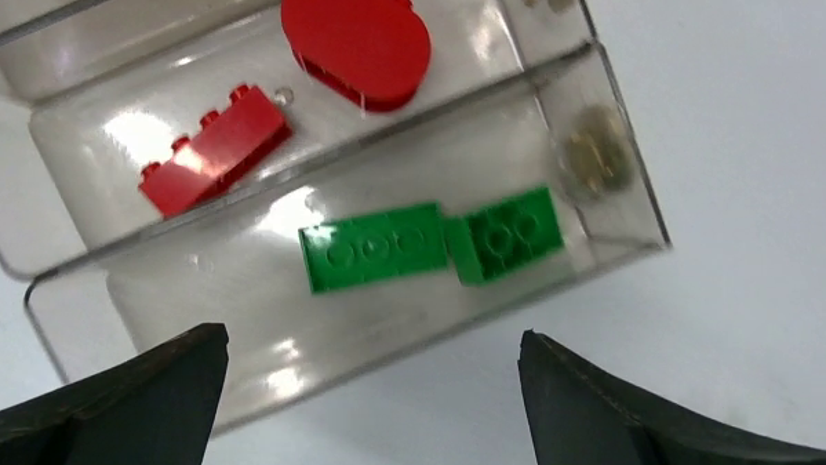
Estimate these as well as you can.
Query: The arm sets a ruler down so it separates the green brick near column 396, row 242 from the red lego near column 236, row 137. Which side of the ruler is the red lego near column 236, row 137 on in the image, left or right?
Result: left
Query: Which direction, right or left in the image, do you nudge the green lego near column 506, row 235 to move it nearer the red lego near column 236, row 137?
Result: left
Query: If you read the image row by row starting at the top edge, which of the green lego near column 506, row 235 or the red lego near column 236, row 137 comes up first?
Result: the red lego
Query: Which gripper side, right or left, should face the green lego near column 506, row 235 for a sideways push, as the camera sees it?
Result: right
